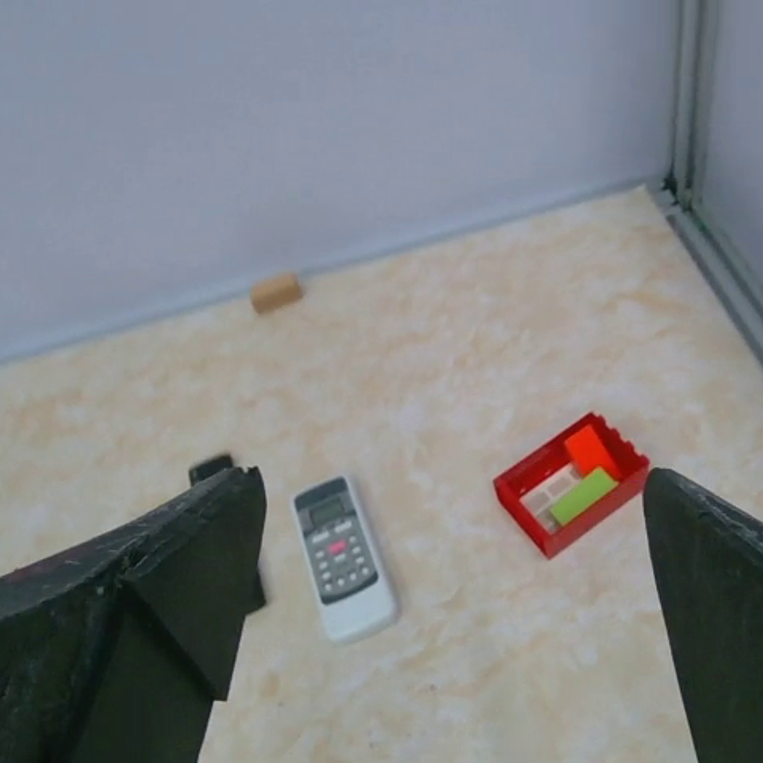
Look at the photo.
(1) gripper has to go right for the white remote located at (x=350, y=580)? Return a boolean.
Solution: False
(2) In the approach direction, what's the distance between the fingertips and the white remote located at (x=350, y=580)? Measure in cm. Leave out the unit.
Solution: 13.5
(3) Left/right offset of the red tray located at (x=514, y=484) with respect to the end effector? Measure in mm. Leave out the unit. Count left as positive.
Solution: -41
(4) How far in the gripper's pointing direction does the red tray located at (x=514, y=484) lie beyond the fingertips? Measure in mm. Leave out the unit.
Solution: 200
